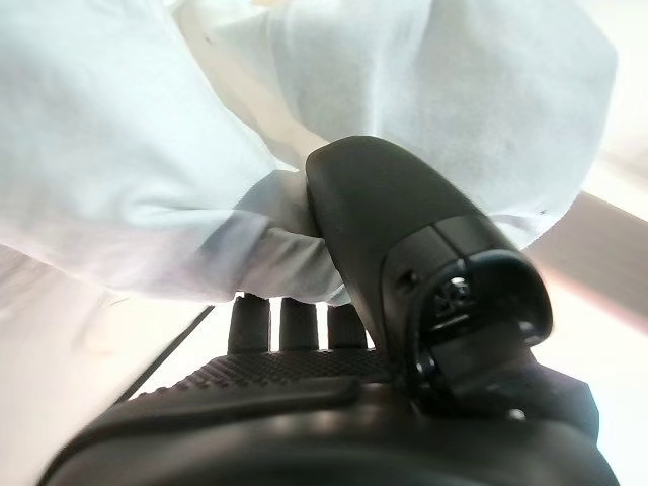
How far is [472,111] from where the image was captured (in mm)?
113

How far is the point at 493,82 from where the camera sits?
4.37 inches

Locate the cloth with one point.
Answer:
(132,153)
